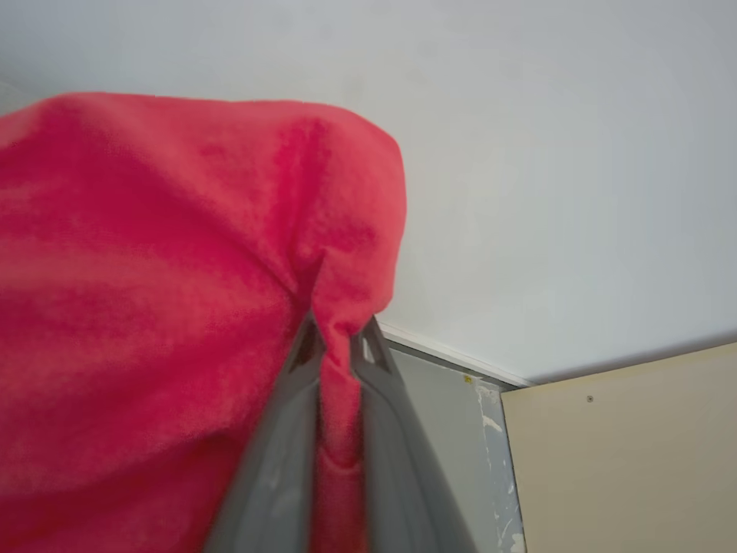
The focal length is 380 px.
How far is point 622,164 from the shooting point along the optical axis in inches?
14.03

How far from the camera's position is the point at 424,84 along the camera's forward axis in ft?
0.976

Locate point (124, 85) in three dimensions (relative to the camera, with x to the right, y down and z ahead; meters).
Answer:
(-0.192, -0.151, 0.295)

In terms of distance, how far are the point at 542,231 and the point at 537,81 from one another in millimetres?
171

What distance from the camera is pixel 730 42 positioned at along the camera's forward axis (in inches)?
10.82

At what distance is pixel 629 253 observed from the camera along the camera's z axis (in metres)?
0.451

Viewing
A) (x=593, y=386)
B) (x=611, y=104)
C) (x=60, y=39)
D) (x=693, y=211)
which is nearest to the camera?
(x=60, y=39)

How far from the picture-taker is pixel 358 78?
0.294 meters

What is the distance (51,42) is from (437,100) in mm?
292

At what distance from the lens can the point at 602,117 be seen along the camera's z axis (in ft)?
1.052

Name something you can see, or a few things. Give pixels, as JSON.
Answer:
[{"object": "red garment", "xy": [90, 269]}]

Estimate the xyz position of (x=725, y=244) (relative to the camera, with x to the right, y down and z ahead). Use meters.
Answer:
(0.418, -0.037, 0.441)

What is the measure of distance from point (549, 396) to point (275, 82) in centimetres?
77.4

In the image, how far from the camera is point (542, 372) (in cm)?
71.9

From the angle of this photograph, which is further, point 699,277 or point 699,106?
point 699,277

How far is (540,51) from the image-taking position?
28.0cm

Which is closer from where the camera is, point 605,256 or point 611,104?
point 611,104

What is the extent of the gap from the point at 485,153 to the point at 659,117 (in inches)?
5.55
